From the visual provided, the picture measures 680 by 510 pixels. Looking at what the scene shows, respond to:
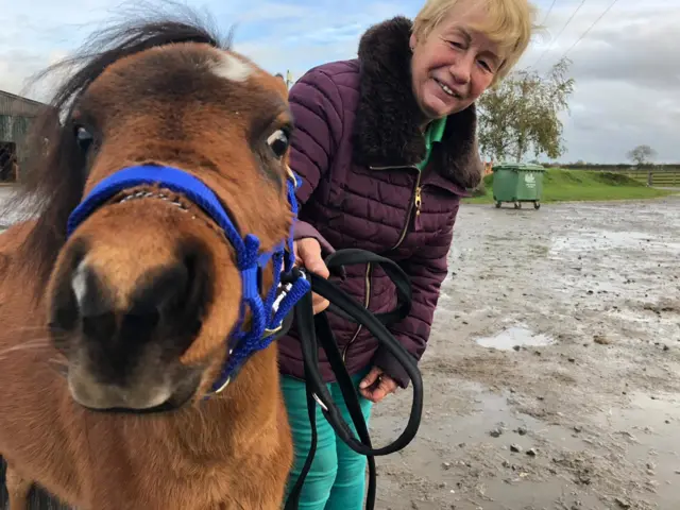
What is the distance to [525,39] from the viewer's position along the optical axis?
8.51 feet

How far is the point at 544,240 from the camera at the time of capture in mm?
15141

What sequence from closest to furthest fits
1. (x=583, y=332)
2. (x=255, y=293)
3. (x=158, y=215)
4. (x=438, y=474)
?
(x=158, y=215)
(x=255, y=293)
(x=438, y=474)
(x=583, y=332)

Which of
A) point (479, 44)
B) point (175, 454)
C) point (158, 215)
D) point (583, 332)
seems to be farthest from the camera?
point (583, 332)

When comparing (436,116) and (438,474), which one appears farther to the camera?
(438,474)

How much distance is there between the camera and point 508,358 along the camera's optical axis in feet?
20.3

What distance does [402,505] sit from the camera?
12.6 ft

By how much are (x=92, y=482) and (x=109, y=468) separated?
0.52 feet

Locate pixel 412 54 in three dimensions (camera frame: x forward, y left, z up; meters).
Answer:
(2.56, -0.32, 0.88)

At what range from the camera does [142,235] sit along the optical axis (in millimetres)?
1188

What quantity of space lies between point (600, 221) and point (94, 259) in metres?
21.7

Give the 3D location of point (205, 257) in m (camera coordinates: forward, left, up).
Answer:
(1.25, 0.29, -0.01)

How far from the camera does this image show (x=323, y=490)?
8.87 feet

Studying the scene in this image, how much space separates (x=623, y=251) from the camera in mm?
13461

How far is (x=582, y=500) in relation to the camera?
3873mm

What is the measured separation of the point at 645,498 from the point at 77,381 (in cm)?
397

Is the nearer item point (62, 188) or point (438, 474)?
point (62, 188)

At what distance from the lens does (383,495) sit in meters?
3.96

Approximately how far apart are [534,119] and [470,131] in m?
40.4

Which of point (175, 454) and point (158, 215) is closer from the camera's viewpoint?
point (158, 215)

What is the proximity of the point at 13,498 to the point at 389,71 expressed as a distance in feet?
11.1

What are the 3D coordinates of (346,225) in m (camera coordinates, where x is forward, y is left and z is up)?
(2.51, -0.03, 0.13)

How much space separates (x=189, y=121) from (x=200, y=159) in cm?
14
